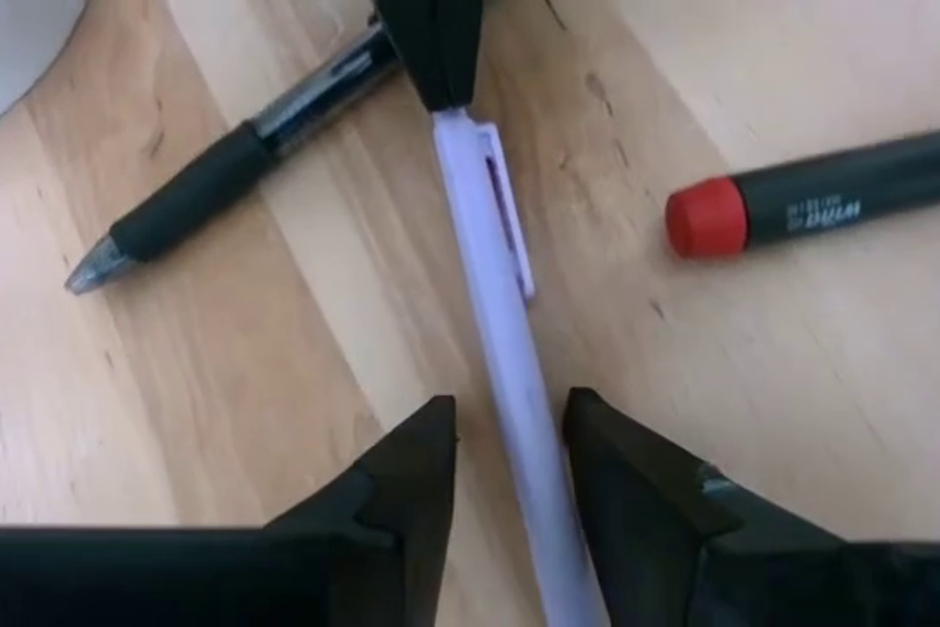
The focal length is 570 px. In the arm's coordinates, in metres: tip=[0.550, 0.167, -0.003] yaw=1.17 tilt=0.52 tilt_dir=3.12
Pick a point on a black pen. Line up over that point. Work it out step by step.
Black pen: pixel (211, 183)
Where the gripper would land: (514, 412)
Offset right in the image ≈ -0.058 m
Offset up in the image ≈ 0.044 m
Image right, in the arm's axes = (cos(yaw), sin(yaw)) = (cos(1.17), sin(1.17)) = (0.390, 0.921)
Image up, in the arm's axes = (-sin(yaw), cos(yaw)) = (-0.921, 0.390)
Move = offset right · image right + offset up · image up = -0.058 · (0.390, 0.921) + 0.044 · (-0.921, 0.390) = (-0.063, -0.036) m
New position = tip + move = (0.550, 0.167) + (-0.063, -0.036) = (0.487, 0.131) m
Length of the move = √((-0.063)² + (-0.036)²) = 0.073 m
Already lined up (within 0.02 m)? 0.073 ≥ 0.02, so no
